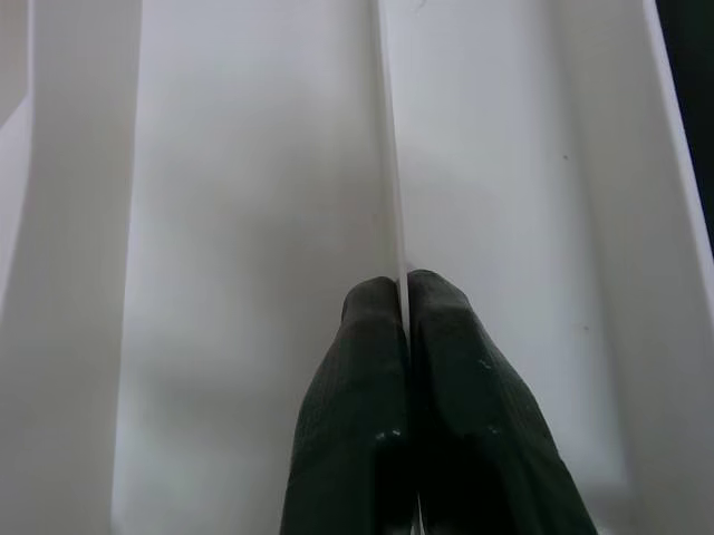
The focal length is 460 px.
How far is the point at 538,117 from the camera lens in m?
0.123

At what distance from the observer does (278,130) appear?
133mm

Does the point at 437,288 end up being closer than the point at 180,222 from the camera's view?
Yes

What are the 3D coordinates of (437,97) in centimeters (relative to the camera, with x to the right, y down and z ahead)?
(2.2, -4.7, 12.7)

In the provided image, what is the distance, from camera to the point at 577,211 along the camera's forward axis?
116 millimetres

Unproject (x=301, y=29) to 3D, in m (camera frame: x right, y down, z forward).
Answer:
(-0.018, -0.074, 0.141)

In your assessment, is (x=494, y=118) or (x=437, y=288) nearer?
(x=437, y=288)

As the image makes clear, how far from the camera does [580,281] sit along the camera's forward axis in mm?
111

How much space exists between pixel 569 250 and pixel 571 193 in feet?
0.051

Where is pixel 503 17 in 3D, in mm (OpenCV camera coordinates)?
(42, -74, 134)

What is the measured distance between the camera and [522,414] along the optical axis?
0.059 meters

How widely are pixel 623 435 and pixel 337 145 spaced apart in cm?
10.1

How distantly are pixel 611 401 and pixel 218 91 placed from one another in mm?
136

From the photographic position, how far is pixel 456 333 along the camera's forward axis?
0.218 ft

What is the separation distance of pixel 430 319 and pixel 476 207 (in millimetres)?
56

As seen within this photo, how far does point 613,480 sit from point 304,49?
0.141 meters

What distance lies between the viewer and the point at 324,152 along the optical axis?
13.0cm

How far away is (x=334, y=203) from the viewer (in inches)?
4.89

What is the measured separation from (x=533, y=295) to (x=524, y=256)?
0.033ft

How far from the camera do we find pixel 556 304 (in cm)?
11.0

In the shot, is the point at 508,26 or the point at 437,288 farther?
the point at 508,26
